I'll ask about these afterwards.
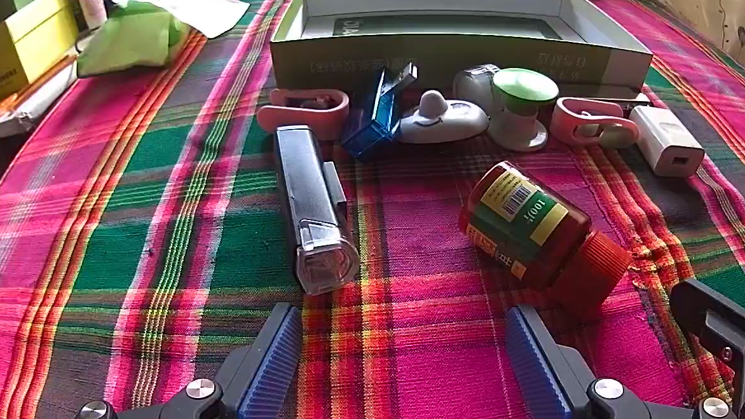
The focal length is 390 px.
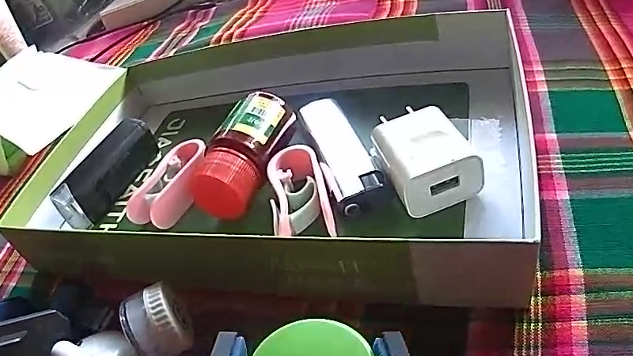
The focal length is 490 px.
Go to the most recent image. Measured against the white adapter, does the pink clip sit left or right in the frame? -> Left
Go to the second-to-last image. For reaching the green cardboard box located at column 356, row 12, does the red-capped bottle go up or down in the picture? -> Up
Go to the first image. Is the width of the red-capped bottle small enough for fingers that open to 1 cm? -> No
